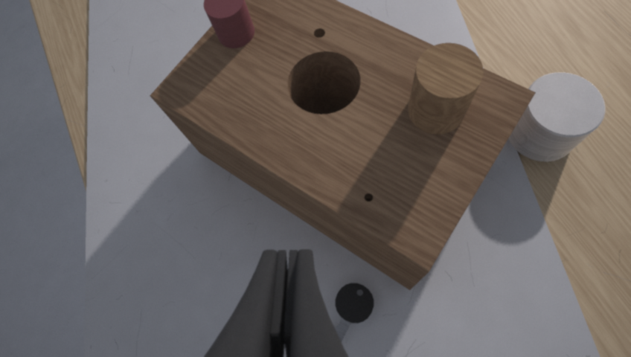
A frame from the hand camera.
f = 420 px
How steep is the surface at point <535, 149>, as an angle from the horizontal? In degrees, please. ~90 deg
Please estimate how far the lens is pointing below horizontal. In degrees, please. ~69 deg
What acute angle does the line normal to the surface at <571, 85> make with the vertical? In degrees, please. ~0 deg
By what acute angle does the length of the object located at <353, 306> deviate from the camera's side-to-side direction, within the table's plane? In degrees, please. ~79 deg
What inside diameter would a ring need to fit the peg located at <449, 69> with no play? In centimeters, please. ~3 cm
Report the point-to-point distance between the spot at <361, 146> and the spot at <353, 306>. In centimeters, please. ~11 cm
